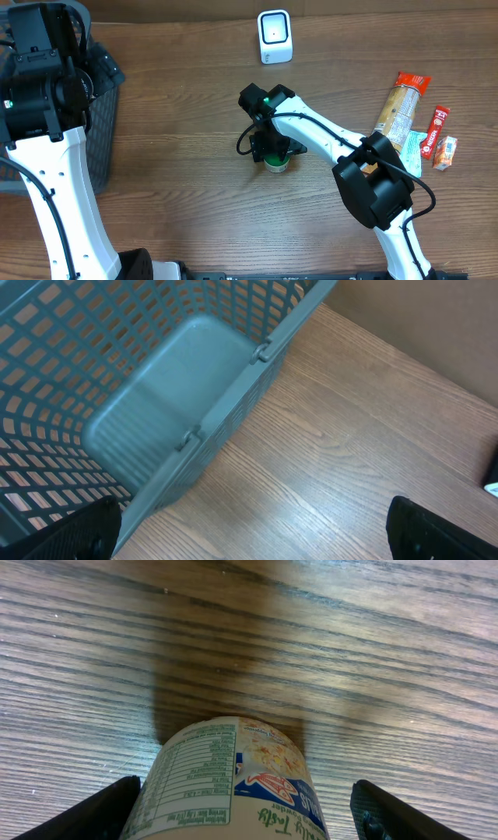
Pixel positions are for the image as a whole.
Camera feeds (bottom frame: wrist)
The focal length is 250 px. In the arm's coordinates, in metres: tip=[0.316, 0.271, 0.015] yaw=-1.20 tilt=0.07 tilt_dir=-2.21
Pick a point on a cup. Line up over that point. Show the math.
Cup: at (232, 766)
Where the gripper would land: (244, 756)
Gap right in the image ≈ -0.004 m
Gap up in the image ≈ 0.024 m, ignoring height (the point only appears below the landing spot because of the viewpoint)
Image right, in the arm's axes = (cos(yaw), sin(yaw)) = (cos(-1.20), sin(-1.20)) = (0.362, -0.932)
Image up, in the arm's axes = (-sin(yaw), cos(yaw)) = (0.932, 0.362)
Move = gap right × image right + gap up × image up = -0.004 × (0.362, -0.932) + 0.024 × (0.932, 0.362) = (0.021, 0.012) m
New position = tip + move = (0.316, 0.271) + (0.021, 0.012) = (0.337, 0.283) m
Length of the move = √(0.021² + 0.012²) = 0.024 m
Lined up before moving (within 0.02 m)? 0.024 ≥ 0.02, so no
